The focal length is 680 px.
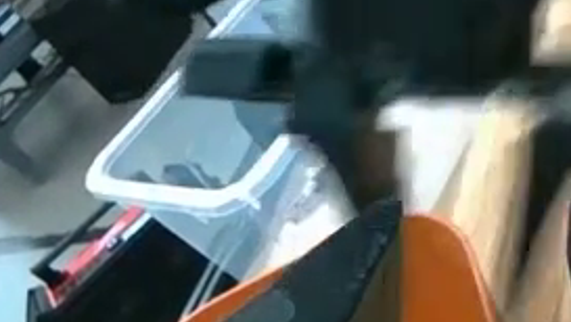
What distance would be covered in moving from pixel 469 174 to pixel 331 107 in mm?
303

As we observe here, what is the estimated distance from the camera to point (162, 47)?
376.5cm

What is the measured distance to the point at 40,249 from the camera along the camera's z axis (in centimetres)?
301.1

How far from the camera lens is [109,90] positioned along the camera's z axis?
3719 millimetres

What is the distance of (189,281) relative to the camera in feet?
5.984

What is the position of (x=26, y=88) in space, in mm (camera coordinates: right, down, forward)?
(-1308, -384, 3851)

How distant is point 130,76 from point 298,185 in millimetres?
3456

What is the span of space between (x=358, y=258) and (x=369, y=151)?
147mm

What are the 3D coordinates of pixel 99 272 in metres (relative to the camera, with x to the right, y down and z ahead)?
(-0.413, 0.254, 1.705)

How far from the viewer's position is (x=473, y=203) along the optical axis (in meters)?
0.471

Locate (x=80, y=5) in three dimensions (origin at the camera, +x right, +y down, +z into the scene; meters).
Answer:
(-0.977, -0.770, 3.554)

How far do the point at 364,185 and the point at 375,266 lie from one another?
0.151 metres

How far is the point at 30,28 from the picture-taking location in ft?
11.975

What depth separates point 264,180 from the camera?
37.1 cm

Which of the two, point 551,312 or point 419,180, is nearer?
point 551,312

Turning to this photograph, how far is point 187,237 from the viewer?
0.435 meters

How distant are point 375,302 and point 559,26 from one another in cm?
54.3

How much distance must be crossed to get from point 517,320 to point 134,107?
3.403 m

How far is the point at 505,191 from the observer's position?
0.460 meters
